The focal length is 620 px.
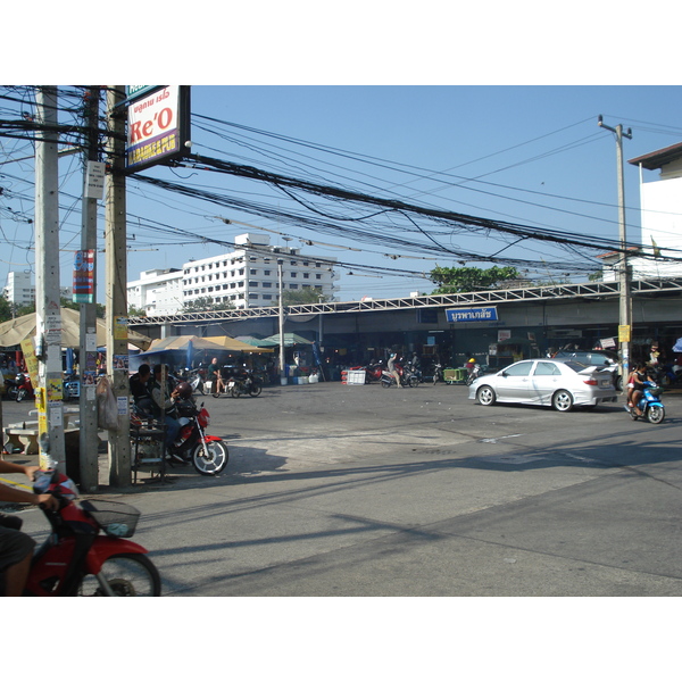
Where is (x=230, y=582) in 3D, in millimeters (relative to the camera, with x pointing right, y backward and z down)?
(-852, -4801, 1858)

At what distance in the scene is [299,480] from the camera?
921 cm

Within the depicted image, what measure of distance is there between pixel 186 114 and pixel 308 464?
19.2ft

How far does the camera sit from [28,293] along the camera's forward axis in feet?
158

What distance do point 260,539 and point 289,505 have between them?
1.50m

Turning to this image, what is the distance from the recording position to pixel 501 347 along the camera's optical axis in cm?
3725

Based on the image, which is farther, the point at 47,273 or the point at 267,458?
the point at 267,458

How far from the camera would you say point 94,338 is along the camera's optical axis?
28.4ft

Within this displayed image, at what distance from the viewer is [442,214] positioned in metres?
13.3

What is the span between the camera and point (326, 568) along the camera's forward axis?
16.6 ft

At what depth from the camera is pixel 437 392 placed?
27.7m

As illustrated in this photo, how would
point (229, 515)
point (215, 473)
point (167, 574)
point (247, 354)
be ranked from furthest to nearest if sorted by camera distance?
1. point (247, 354)
2. point (215, 473)
3. point (229, 515)
4. point (167, 574)

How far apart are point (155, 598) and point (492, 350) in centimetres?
3454

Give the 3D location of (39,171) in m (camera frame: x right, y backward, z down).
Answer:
(-4.09, -8.45, -2.30)

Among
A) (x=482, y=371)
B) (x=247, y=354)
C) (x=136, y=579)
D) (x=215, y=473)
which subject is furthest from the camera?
(x=247, y=354)

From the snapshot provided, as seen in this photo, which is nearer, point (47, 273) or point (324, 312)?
point (47, 273)

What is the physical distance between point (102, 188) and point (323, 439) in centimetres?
720

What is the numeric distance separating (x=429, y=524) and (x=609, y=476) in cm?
372

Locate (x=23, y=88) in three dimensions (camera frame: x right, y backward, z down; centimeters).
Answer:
(-440, -864, -350)

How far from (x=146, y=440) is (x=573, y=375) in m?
12.9

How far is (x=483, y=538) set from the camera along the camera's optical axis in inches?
234

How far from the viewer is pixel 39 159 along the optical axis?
8.49 m

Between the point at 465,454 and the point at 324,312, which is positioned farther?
the point at 324,312
